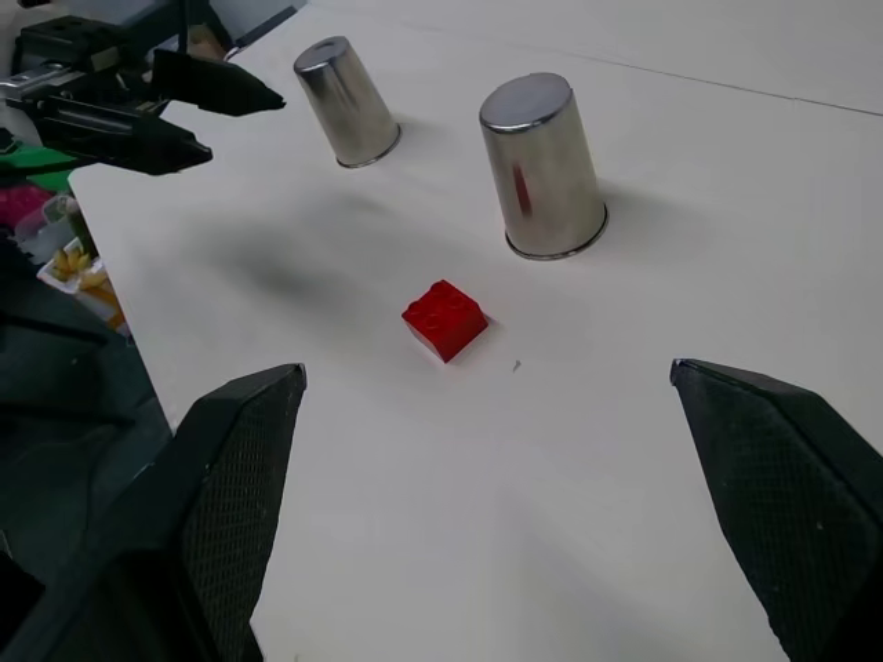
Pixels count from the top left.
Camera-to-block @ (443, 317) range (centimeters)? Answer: 26.7 cm.
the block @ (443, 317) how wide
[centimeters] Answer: 3.2 cm.
